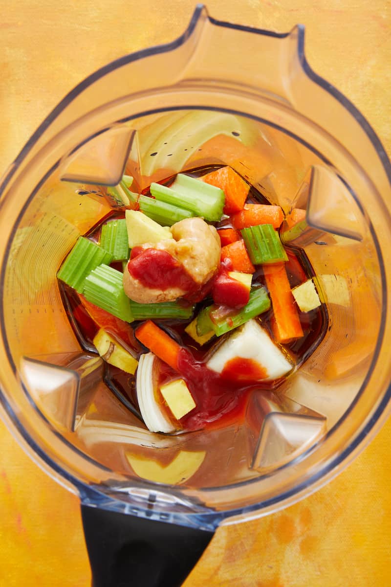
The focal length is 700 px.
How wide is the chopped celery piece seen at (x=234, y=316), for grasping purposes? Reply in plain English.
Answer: Approximately 1.3 cm.
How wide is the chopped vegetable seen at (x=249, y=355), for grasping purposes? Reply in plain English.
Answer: Approximately 2.5 cm.
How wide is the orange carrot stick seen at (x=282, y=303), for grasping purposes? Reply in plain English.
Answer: Approximately 1.0 cm.
